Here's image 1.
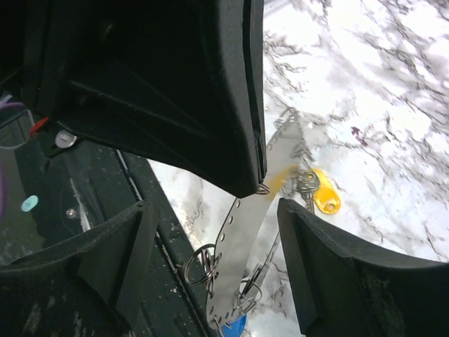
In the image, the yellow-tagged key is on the right.
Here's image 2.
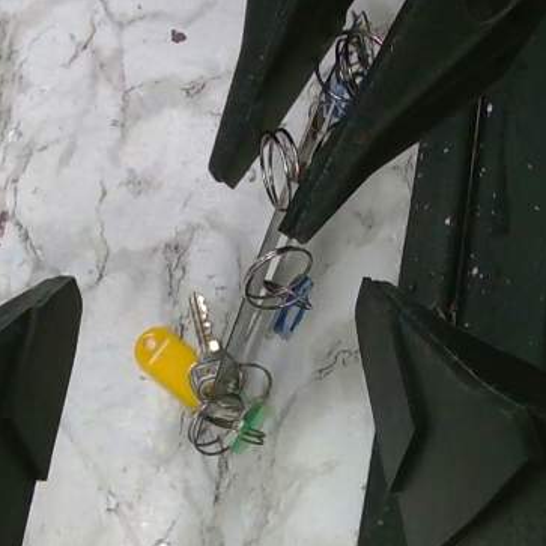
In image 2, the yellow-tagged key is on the left.
